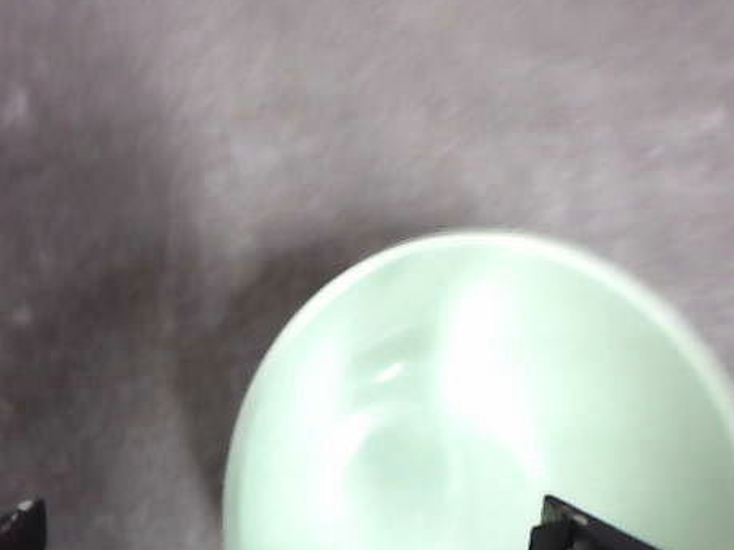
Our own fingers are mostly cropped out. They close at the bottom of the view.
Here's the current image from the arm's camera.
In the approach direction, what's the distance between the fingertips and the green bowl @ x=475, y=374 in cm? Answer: 9.0 cm
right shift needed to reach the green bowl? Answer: yep
